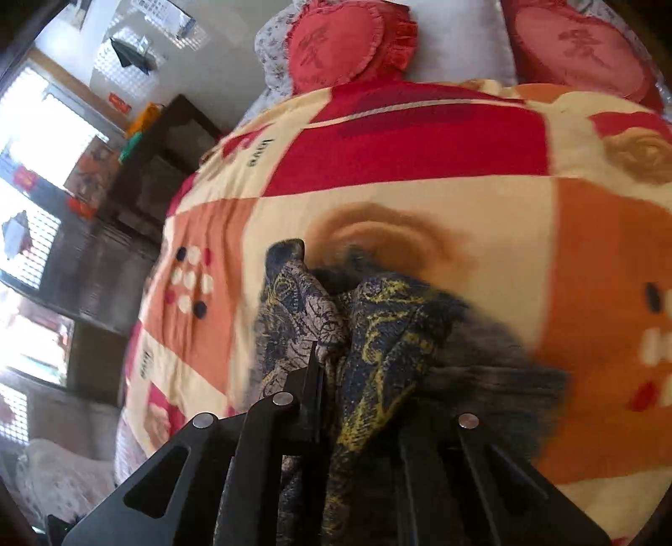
Operator: What's the distance from my viewpoint to the spot at pixel [224, 110]? [cm] A rough figure will do.
Robot: about 130 centimeters
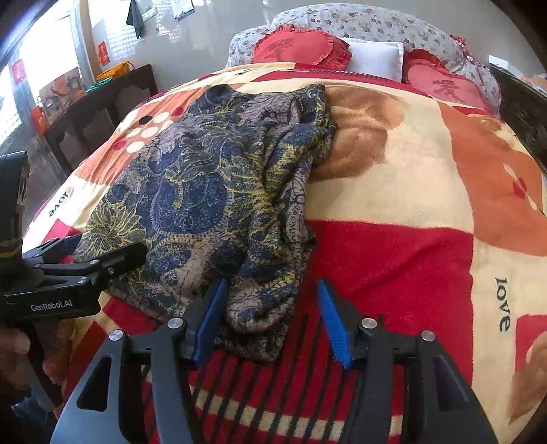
Operator: What's the distance from my viewpoint to the spot at pixel [418, 247]? [cm] A rough figure will do.
Robot: about 12 centimeters
